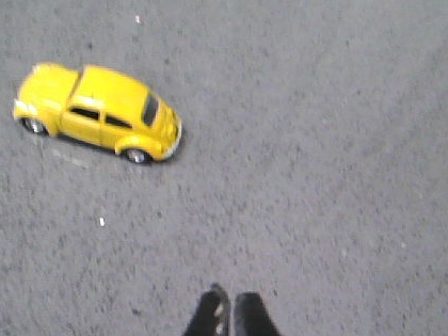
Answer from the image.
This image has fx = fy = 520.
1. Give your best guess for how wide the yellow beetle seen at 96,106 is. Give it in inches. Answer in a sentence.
The yellow beetle seen at 96,106 has a width of 2.0 in.
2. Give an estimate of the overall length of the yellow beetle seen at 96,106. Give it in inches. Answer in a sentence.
At full length, the yellow beetle seen at 96,106 measures close to 4.3 in.
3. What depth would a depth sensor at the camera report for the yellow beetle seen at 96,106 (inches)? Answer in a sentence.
Measured from the camera, the yellow beetle seen at 96,106 is 13.1 in away.
